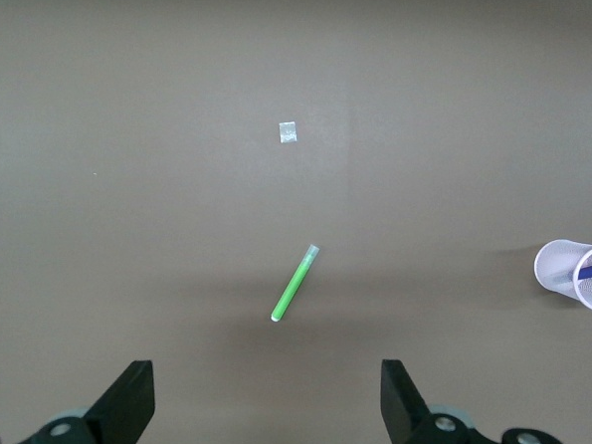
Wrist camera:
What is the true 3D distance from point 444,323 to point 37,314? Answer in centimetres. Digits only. 63.8
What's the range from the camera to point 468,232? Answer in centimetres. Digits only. 58.2
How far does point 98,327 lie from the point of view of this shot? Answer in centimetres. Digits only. 60.1
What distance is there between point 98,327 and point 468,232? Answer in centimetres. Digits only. 59.2
